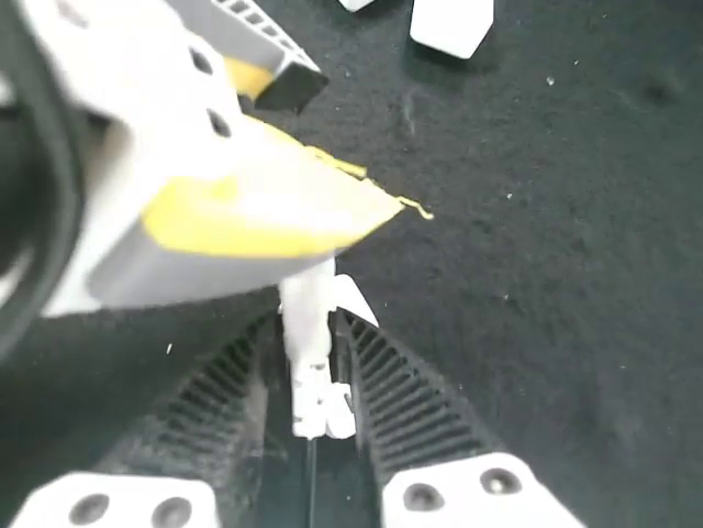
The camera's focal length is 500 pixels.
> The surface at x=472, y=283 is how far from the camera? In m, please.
0.202 metres.
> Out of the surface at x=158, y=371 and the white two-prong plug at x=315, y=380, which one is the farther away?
The surface at x=158, y=371.
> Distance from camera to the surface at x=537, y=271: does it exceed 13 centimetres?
Yes.
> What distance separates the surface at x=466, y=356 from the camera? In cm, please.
19.3 centimetres.
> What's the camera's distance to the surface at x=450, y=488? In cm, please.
7.3 centimetres.
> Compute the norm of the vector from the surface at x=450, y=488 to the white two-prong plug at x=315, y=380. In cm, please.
4.8 centimetres.
